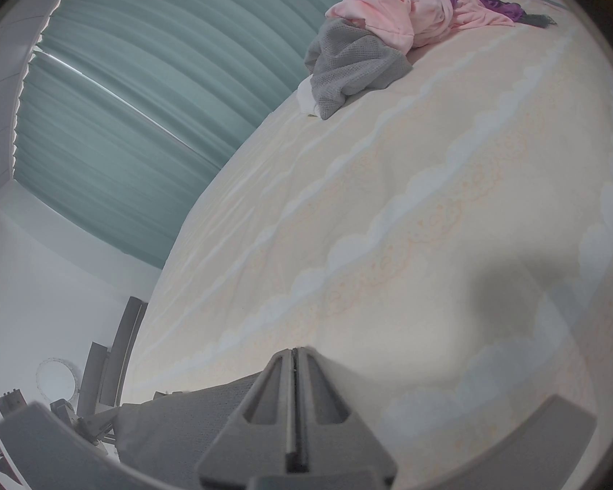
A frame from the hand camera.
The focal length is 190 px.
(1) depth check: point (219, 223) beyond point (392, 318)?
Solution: yes
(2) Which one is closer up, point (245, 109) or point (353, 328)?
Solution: point (353, 328)
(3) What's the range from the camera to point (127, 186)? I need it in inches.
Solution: 49 inches
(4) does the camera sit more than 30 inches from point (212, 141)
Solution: yes
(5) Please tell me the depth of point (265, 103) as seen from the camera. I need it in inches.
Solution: 44 inches
